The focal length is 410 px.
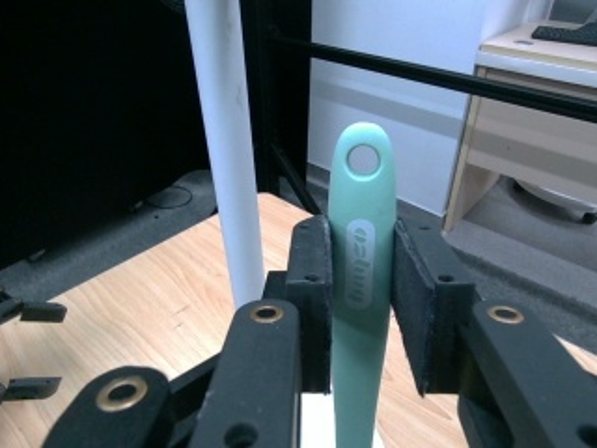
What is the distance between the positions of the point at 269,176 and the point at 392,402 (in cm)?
139.8

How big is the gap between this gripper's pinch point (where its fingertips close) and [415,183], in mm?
1616

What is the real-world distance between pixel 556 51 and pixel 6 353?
144.8cm

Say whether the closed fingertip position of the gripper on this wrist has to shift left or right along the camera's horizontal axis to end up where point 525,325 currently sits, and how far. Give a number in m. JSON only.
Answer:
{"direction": "right", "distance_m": 0.020}

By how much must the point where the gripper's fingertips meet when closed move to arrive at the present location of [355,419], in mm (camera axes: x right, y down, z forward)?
(3, 59, 24)

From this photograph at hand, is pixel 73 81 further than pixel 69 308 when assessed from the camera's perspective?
Yes

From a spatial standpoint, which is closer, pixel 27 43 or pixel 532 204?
pixel 27 43

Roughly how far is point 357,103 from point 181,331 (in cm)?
135.9

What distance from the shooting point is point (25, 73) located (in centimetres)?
124.9

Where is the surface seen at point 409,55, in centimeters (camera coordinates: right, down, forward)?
(39.1, -59.3, 139.5)

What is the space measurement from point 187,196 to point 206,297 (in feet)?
4.812

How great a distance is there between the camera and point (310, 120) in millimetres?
1877

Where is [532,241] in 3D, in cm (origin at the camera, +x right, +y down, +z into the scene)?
(96.3, 7.3, 160.0)

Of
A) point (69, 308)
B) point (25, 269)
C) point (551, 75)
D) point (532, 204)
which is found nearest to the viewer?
point (69, 308)

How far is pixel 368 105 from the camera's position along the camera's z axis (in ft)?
5.321

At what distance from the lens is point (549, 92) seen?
913 mm

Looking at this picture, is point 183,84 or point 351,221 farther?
point 183,84

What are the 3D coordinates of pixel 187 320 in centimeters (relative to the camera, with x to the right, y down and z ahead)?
(-14.2, 12.4, 53.2)

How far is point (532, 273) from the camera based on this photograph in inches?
57.02

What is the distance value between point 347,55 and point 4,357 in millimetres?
1106

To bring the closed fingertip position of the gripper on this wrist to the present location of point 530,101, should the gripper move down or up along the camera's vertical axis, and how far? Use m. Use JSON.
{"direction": "up", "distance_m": 0.296}

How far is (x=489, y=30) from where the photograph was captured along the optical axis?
124.7 centimetres

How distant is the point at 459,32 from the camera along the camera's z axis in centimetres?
124.7

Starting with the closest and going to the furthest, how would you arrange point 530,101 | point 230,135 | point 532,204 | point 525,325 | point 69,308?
point 525,325, point 230,135, point 69,308, point 530,101, point 532,204

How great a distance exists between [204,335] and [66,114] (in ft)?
3.943

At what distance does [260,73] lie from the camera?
4.819ft

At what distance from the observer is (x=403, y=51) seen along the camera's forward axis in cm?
140.5
